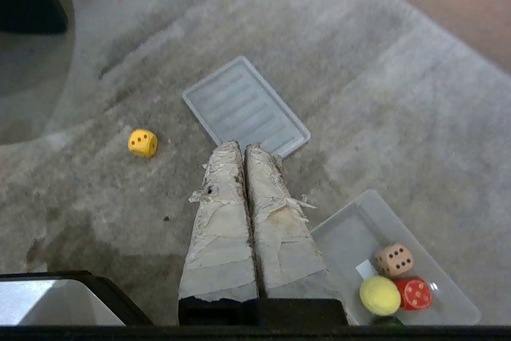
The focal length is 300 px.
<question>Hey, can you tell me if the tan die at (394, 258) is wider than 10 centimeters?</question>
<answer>No</answer>
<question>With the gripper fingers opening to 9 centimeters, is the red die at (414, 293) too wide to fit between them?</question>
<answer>No</answer>
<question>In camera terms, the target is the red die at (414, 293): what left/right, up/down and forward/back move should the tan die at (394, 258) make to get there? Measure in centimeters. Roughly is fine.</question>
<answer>Right: 2 centimeters; down: 5 centimeters; back: 2 centimeters</answer>
